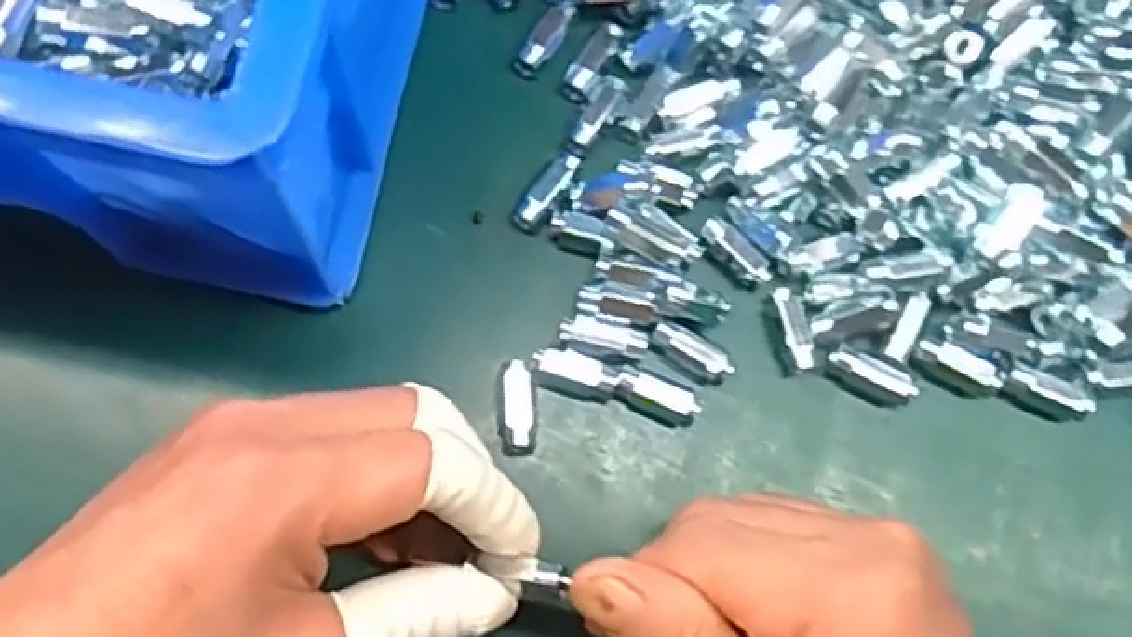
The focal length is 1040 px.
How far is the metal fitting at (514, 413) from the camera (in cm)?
32.7
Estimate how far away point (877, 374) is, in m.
0.331
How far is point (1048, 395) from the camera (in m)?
0.331
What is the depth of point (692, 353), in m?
0.331
